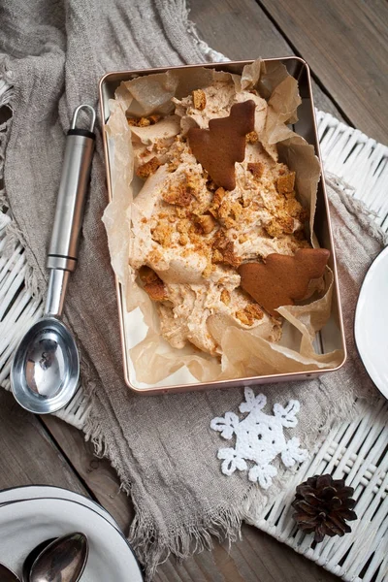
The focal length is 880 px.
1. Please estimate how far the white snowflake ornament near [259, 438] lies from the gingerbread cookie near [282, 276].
4.5 inches
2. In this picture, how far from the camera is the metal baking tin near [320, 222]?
22.9 inches
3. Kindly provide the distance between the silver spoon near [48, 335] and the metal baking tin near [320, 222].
7.8 inches
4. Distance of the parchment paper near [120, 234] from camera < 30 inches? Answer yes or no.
Yes
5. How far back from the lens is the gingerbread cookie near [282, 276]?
22.3 inches
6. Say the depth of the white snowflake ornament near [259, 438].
23.5 inches
